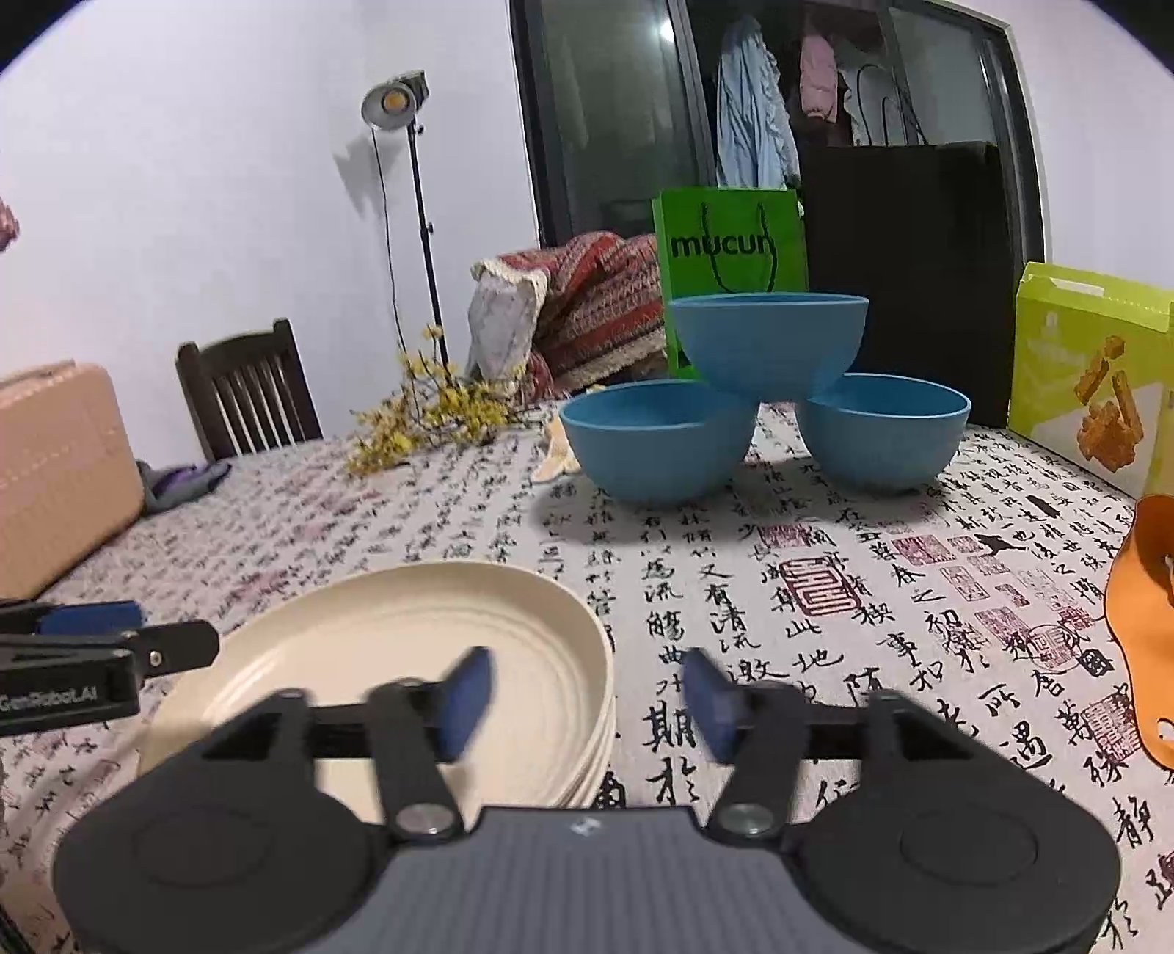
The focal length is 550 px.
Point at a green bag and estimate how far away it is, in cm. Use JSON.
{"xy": [719, 240], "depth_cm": 55.6}
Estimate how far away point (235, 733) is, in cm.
7.1
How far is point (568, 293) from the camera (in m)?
1.065
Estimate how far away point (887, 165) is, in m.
0.442
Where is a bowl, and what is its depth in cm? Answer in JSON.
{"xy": [650, 442], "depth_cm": 33.7}
